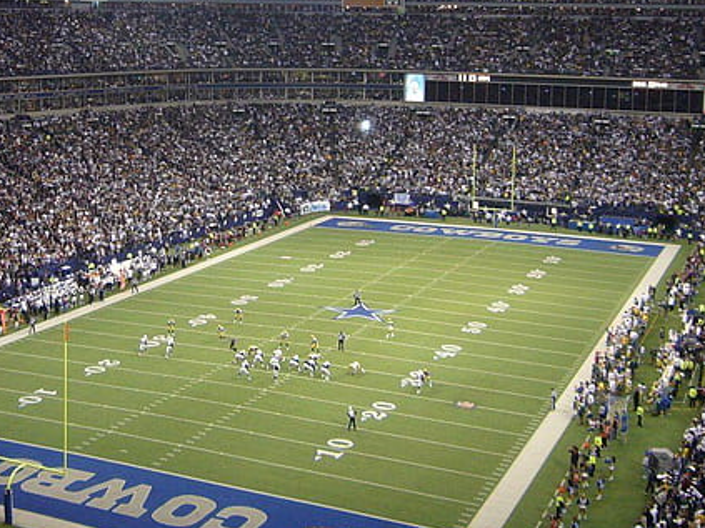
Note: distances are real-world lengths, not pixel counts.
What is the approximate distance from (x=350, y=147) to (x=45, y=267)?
31011 mm

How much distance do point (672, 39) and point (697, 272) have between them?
98.6 feet

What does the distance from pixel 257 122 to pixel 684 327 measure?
1588 inches

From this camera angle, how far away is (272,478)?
26887 mm

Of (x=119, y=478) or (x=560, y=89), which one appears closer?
(x=119, y=478)

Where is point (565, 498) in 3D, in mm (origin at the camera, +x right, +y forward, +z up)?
(5014, 25430, -5528)

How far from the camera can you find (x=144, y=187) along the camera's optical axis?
56548 mm

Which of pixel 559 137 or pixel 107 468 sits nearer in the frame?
pixel 107 468

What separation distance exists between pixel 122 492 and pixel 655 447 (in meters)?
14.5

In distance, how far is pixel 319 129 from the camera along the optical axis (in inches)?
2863

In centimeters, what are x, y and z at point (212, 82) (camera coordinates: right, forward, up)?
(-1023, 7361, 1326)

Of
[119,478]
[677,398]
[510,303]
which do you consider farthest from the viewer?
[510,303]

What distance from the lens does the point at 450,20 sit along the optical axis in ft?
254

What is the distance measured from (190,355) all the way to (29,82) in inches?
1249

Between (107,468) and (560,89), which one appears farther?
(560,89)

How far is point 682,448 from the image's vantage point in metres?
27.4

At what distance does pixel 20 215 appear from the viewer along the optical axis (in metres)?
47.9

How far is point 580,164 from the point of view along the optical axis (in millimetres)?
65308

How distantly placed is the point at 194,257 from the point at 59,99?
744 inches

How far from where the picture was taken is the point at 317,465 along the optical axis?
27792 millimetres

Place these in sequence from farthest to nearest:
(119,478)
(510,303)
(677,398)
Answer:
1. (510,303)
2. (677,398)
3. (119,478)

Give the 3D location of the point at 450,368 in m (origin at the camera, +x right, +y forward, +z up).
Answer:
(3.29, 35.69, -3.52)

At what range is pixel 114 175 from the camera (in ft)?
187
